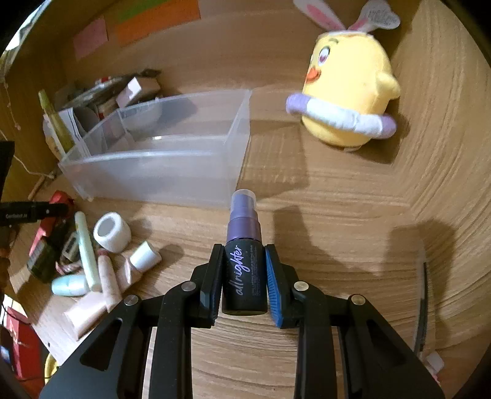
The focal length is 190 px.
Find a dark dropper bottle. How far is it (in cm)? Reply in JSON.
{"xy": [244, 281], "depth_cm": 9.1}
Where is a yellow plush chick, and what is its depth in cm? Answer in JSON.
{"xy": [350, 76], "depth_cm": 14.9}
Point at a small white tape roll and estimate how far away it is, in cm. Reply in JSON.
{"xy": [111, 230], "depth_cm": 16.4}
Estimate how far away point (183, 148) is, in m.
0.271
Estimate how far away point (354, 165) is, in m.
0.218
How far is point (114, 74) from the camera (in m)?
0.294
